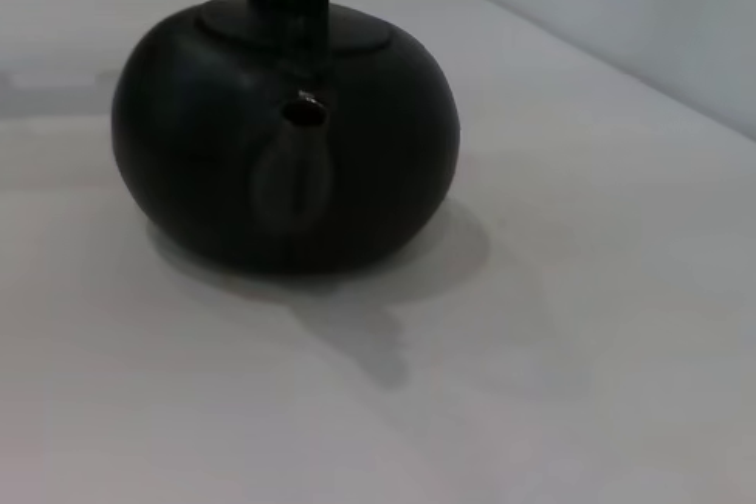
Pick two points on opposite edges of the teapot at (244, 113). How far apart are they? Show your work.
Real size ≈ 11.8 cm
Edge pixels: (126, 181), (397, 28)
Size in pixels = sqrt((397 - 126)^2 + (181 - 28)^2) = 311 px
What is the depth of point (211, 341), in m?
0.322
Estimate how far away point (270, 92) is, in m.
0.315
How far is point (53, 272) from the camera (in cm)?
35.1
